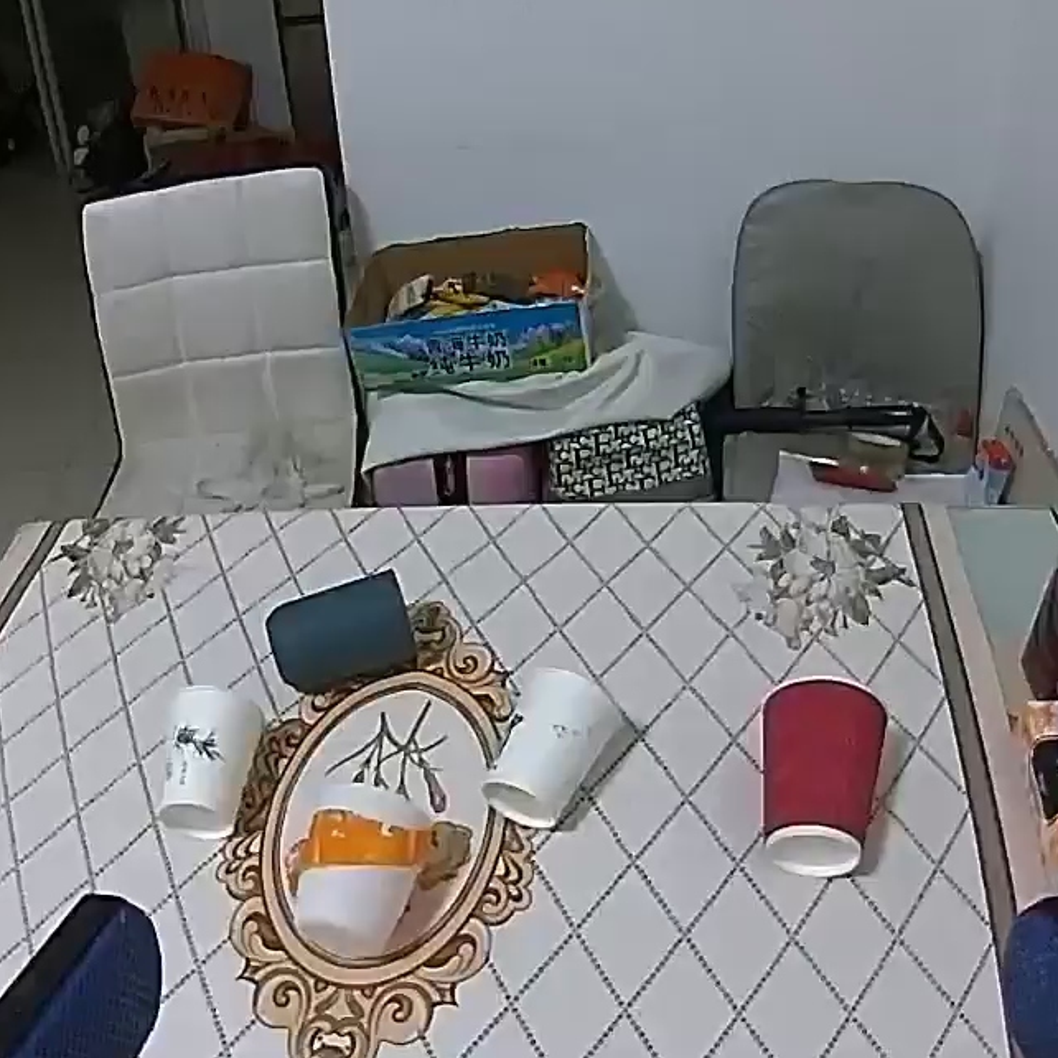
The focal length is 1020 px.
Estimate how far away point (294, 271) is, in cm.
142.6
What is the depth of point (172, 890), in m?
0.644
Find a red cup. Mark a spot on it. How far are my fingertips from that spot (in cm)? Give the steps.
Where the fingertips would meet: at (589, 889), depth ~ 12.9 cm
Red cup: at (823, 768), depth ~ 62.8 cm
Ahead = object depth - fingertip depth = 62.8 - 12.9 = 49.9 cm
Right of the fingertips ~ 15.3 cm
Down from the fingertips ~ 6.5 cm
Total distance = sqrt(ahead**2 + right**2 + down**2) = sqrt(49.9**2 + 15.3**2 + 6.5**2) = 52.6 cm
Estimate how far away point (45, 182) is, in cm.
420.1
